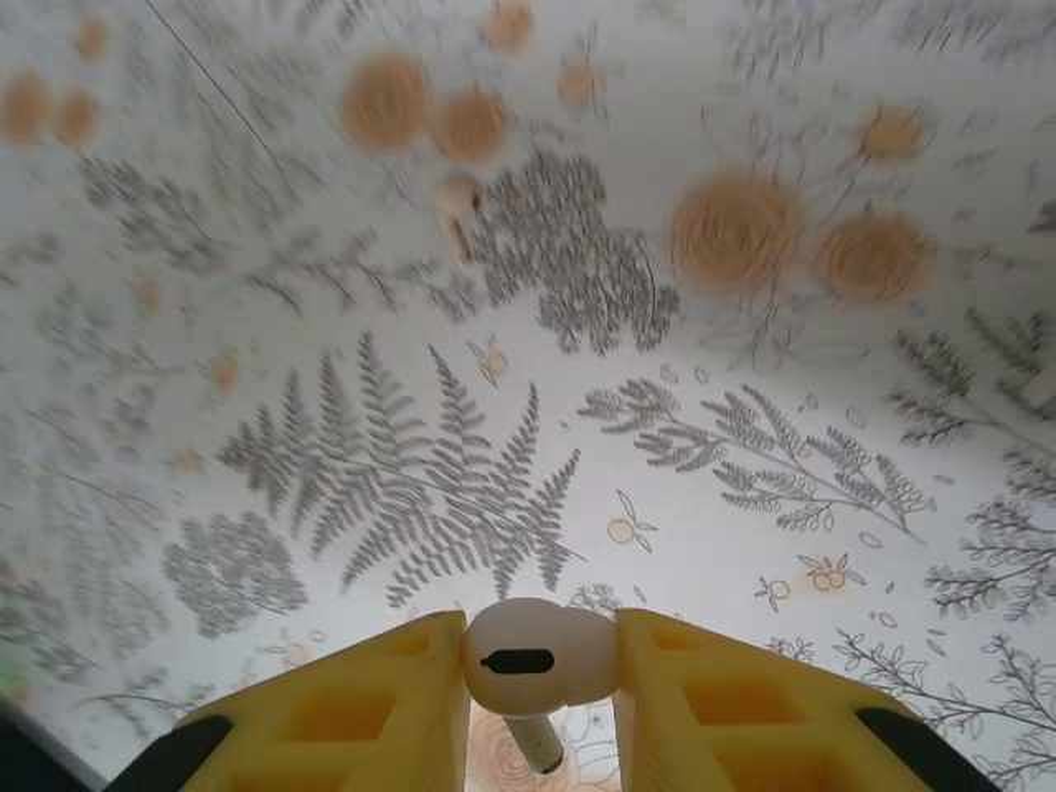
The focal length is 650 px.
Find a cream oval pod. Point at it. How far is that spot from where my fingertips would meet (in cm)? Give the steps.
Where the fingertips would meet: at (541, 640), depth ≈ 9.3 cm
Cream oval pod: at (456, 193), depth ≈ 24.2 cm
Forward = object depth - fingertip depth = 24.2 - 9.3 = 14.9 cm
Right of the fingertips ≈ -3.0 cm
Down from the fingertips ≈ -11.1 cm
Total distance = √(forward² + right² + down²) = √(14.9² + (-3.0)² + (-11.1)²) = 18.8 cm
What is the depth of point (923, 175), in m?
0.19
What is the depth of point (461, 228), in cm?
24.1
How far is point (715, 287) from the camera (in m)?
0.21
